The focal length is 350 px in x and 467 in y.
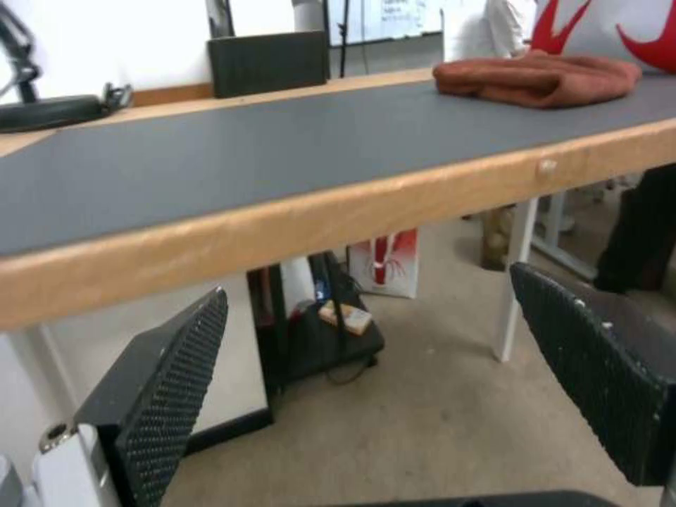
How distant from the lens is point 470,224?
1.922 metres

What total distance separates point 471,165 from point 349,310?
1065 mm

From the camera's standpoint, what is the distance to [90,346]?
87.9 centimetres

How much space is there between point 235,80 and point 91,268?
1.944 ft

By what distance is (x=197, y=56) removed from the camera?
71.7 centimetres

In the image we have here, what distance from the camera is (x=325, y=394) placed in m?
1.093

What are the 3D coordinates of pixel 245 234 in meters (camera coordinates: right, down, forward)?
(-0.046, -0.008, 0.171)

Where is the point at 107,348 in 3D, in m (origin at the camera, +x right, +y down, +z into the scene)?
(-0.603, 0.179, 0.893)

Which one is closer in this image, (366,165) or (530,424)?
(366,165)

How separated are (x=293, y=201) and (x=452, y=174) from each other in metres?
0.099

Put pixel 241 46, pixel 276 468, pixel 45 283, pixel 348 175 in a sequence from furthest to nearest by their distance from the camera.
pixel 276 468 > pixel 241 46 > pixel 348 175 > pixel 45 283

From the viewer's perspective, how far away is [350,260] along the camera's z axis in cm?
158.0

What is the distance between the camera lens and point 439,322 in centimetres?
131.8

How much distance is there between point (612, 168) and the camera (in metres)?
0.251

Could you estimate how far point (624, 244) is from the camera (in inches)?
48.78

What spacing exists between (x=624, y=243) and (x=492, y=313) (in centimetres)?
48.6

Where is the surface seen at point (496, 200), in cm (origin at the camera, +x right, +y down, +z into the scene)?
(10.2, -2.7, 22.4)

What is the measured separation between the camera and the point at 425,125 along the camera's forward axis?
300 millimetres

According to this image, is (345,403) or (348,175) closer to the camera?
(348,175)

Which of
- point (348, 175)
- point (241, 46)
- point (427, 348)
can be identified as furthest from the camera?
point (427, 348)

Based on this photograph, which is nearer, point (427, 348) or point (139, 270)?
point (139, 270)

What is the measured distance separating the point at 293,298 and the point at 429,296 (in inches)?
22.27

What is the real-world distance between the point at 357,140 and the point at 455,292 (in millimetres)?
1270
